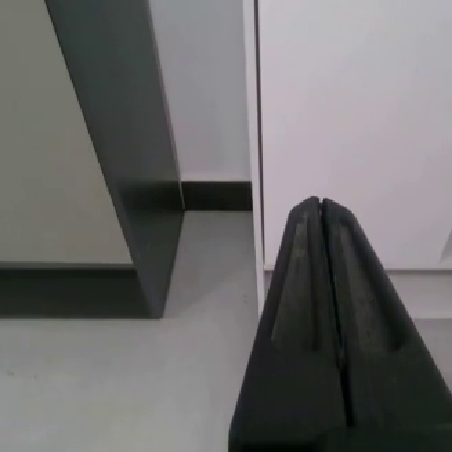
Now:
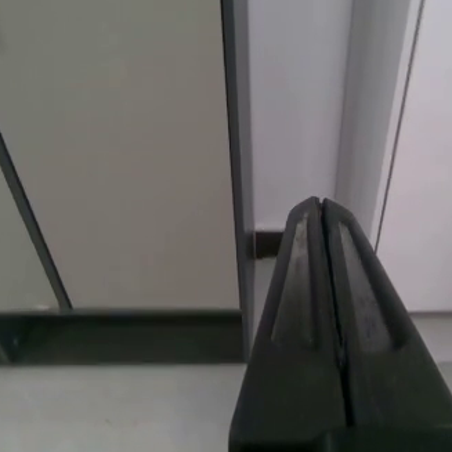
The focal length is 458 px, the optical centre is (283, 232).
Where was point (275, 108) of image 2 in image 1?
[183, 50]
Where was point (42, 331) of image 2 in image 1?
out of view
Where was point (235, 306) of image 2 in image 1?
[127, 260]
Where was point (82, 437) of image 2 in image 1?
out of view
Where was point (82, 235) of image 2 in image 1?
out of view
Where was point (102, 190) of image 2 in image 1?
out of view
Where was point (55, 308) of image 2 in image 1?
out of view
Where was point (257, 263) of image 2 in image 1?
[188, 216]
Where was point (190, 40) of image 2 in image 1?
out of view
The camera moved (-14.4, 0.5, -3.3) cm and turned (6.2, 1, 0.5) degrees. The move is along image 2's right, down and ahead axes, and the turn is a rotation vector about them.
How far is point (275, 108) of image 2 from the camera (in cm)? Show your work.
In image 1: (183, 50)
Lens distortion: small
With the camera's turn undone = (183, 50) rotated by (-6.2, -1, -0.5) degrees = (177, 106)
Parallax in x = 177 - 275 = -98 px
Pixels from centre = 177 - 283 = -106 px
Depth = (focal length * move right - pixels from centre * move ahead) / parallax = (458 * (-14.4) - (-106) * (-3.3)) / (-98) = (-6595.2 - 349.8) / (-98) = -6945 / (-98) = 70.9 cm
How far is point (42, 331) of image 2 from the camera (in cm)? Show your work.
In image 1: out of view, so can't triangulate
Depth: about 69.4 cm
